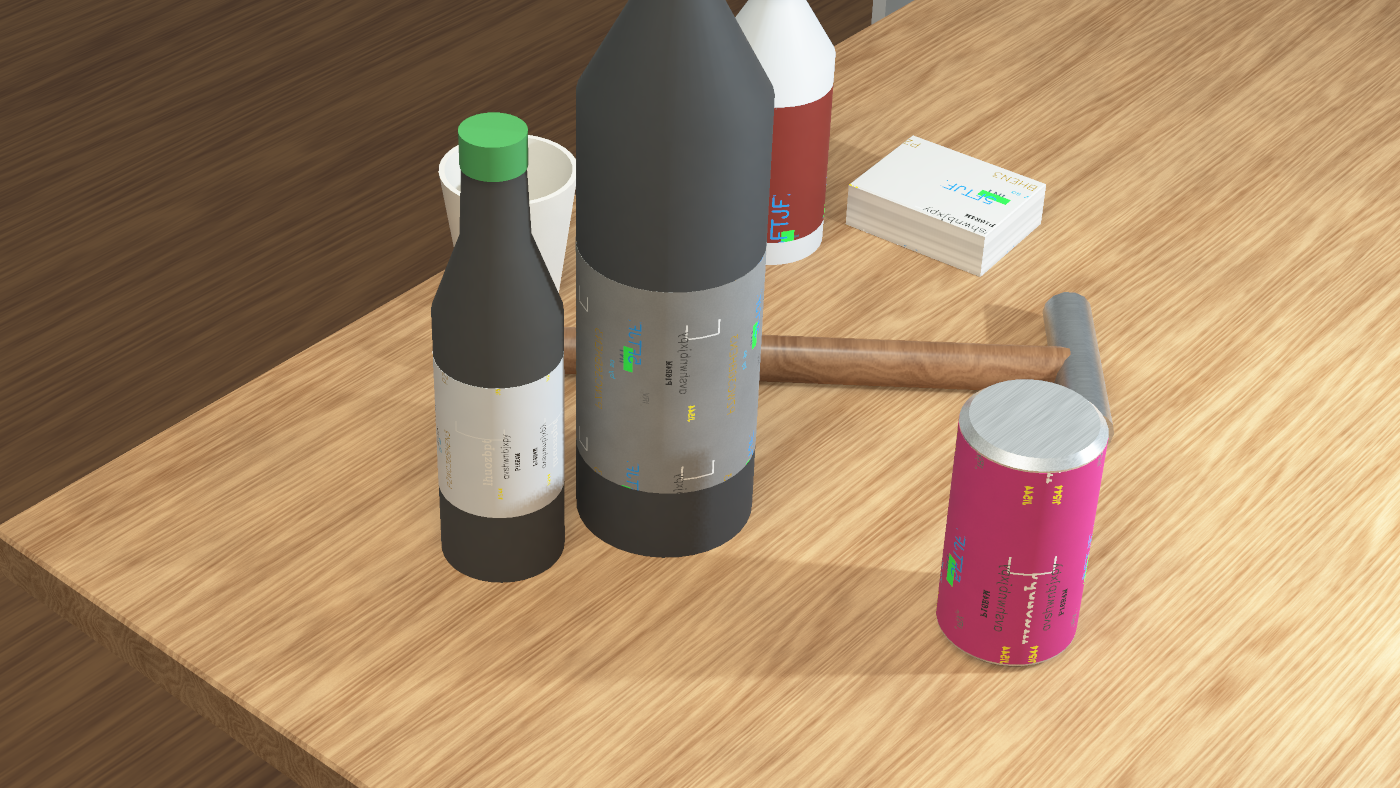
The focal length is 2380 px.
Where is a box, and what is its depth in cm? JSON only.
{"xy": [945, 205], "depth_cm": 136.9}
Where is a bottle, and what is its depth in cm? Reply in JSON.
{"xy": [498, 370], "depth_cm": 106.2}
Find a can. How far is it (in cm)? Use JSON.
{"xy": [1020, 521], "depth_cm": 104.4}
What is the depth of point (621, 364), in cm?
109.3
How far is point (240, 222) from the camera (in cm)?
257.3
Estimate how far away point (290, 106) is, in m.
2.777
